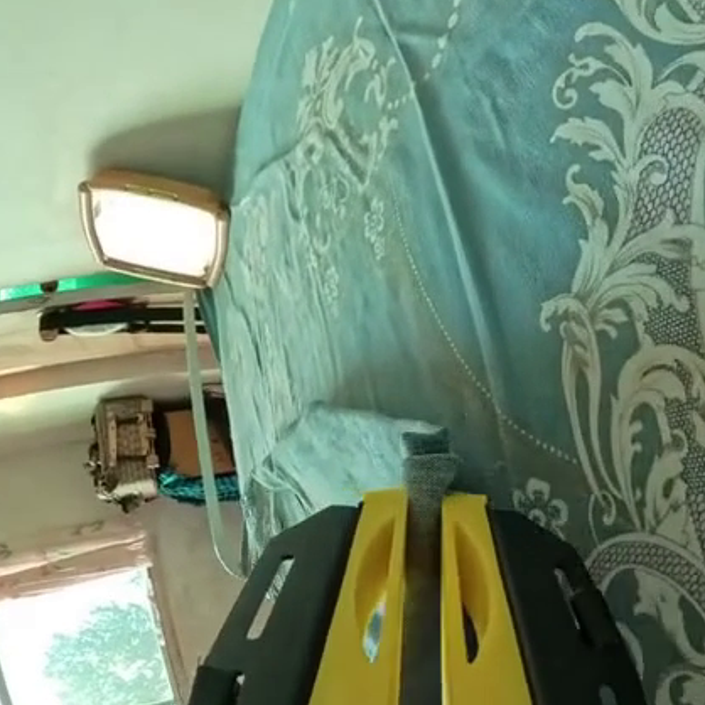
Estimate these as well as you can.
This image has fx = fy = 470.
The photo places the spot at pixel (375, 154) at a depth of 39 cm.
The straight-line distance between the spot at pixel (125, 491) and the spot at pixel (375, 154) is 283 cm.
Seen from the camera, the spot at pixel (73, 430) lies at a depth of 318 cm.
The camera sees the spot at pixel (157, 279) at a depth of 145 cm.
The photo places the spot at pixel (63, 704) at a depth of 275 cm.
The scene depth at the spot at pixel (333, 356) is 52 cm.
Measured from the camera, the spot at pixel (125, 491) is 266 cm away.
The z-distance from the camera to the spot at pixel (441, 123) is 29 cm.
